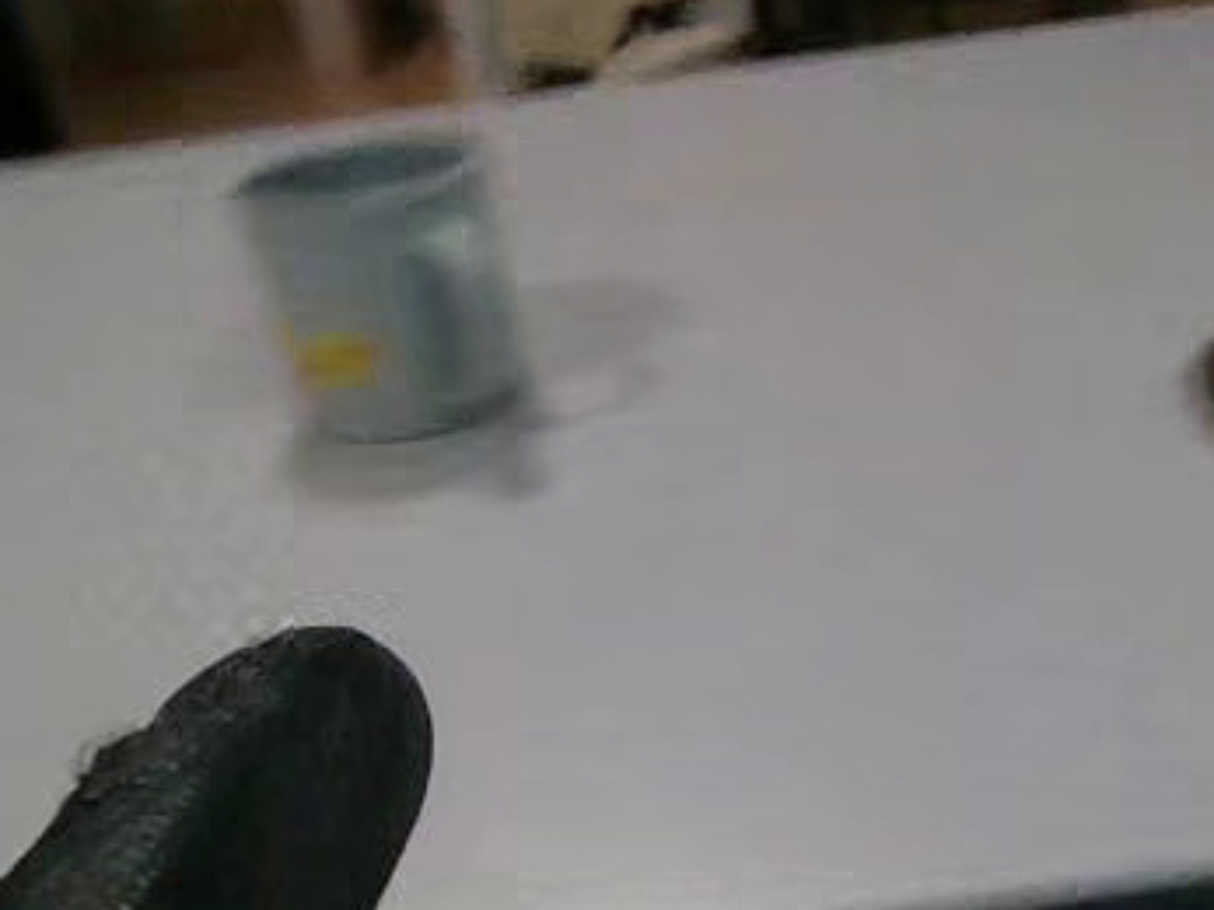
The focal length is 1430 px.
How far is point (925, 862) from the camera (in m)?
0.269
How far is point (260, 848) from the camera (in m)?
0.075
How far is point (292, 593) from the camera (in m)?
0.376
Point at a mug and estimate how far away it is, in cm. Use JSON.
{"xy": [372, 232], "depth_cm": 40.4}
